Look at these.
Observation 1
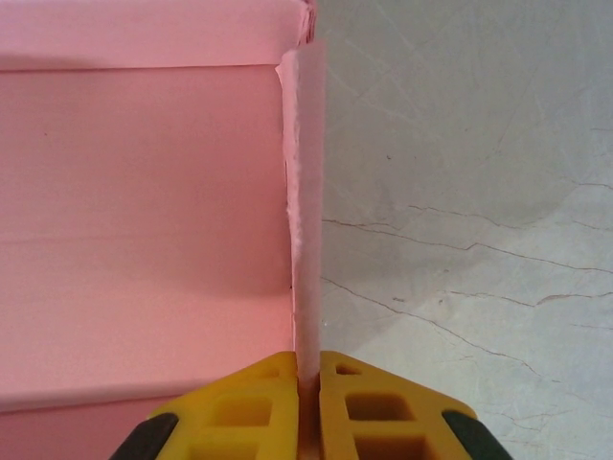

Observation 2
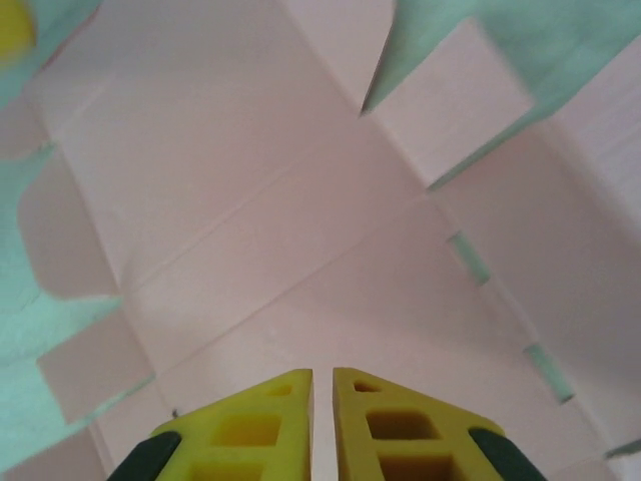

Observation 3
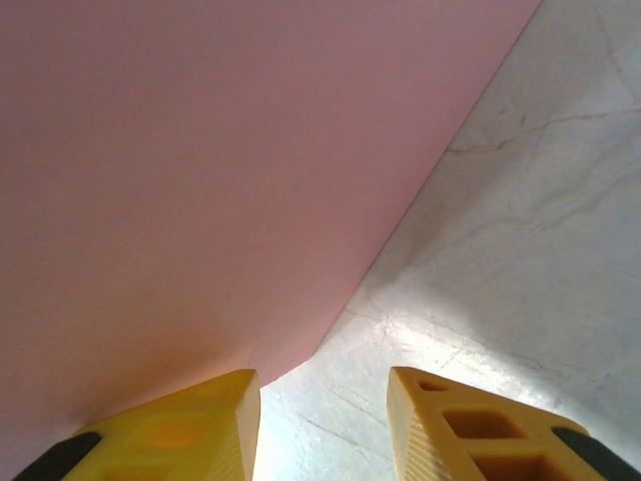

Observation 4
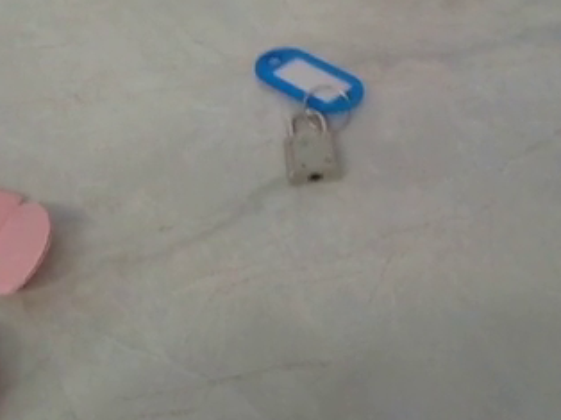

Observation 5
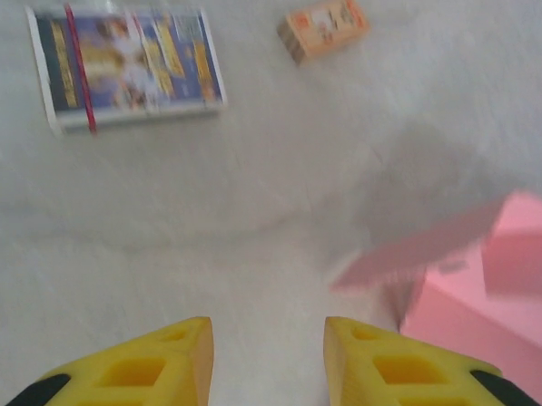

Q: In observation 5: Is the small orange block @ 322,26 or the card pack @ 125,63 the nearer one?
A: the card pack
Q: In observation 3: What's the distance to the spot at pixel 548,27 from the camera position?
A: roughly 8.6 cm
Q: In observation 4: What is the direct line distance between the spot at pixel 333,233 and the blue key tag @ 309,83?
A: roughly 7.1 cm
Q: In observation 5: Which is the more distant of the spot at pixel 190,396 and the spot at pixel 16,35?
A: the spot at pixel 16,35
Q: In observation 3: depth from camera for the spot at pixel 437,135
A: roughly 9.4 cm
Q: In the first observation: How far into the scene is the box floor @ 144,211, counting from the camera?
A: roughly 10.2 cm
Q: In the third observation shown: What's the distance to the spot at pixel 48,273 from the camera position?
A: roughly 4.7 cm
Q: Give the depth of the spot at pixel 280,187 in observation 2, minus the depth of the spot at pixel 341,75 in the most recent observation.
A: -7.9 cm
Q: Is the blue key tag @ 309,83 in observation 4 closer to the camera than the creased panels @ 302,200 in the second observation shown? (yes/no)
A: no
